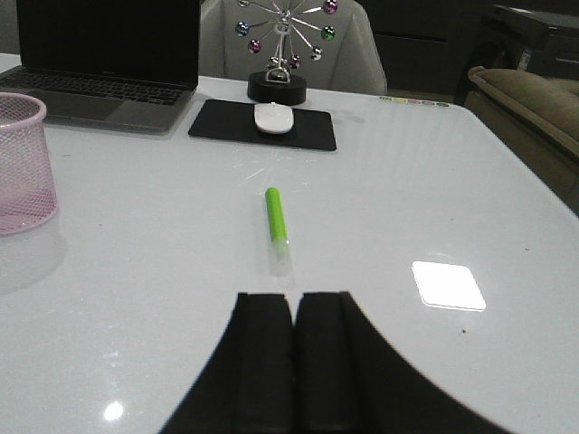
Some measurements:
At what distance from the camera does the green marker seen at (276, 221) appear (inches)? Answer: 16.9
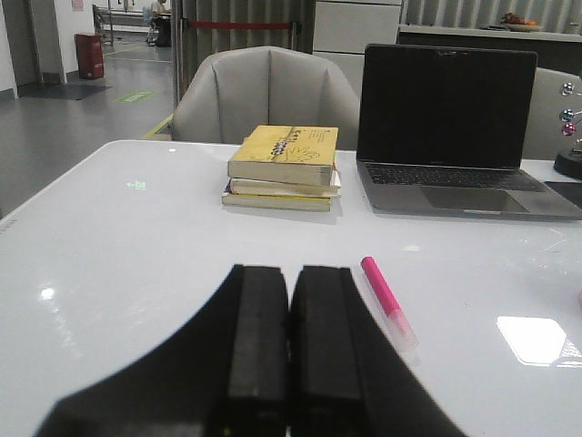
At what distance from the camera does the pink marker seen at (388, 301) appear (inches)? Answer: 16.2
